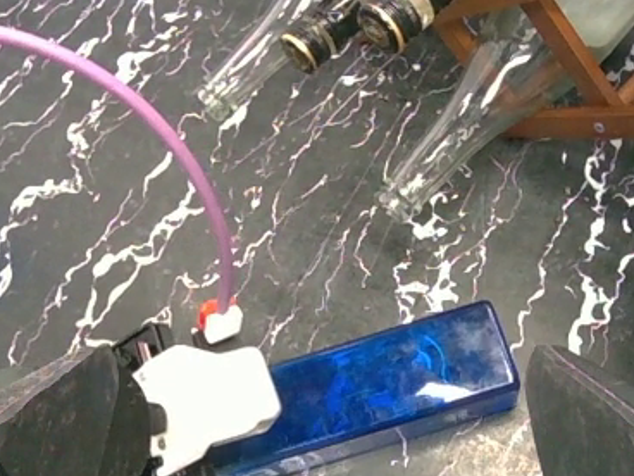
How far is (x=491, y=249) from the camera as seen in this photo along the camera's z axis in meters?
0.54

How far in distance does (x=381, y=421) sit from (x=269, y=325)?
131 mm

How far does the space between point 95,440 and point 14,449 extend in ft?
0.12

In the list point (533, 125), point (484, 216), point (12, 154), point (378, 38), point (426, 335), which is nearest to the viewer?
point (378, 38)

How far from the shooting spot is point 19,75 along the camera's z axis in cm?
70.8

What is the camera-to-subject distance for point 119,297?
1.922 feet

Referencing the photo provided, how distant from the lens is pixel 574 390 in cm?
11.9

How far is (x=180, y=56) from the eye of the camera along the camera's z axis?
0.68 meters

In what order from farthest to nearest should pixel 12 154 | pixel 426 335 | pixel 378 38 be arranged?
pixel 12 154
pixel 426 335
pixel 378 38

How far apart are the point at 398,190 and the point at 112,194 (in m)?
0.27

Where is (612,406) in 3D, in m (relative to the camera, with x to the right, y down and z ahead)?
(0.042, 0.024, 0.105)

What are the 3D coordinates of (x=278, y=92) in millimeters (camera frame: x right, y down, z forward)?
(-32, -122, 637)

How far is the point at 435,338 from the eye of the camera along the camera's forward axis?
1.535ft

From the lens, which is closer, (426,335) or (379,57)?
(426,335)

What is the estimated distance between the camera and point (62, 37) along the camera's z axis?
71.6 centimetres

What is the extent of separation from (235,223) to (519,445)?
0.884 ft

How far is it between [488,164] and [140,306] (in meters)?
0.29

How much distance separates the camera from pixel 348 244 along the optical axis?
0.56 m

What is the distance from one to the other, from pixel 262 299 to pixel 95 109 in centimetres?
25.0

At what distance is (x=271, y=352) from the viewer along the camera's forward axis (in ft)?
1.77

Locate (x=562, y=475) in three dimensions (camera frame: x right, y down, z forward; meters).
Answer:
(0.042, 0.041, 0.126)

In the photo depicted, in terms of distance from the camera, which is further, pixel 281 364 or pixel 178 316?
pixel 178 316

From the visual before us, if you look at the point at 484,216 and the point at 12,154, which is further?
the point at 12,154
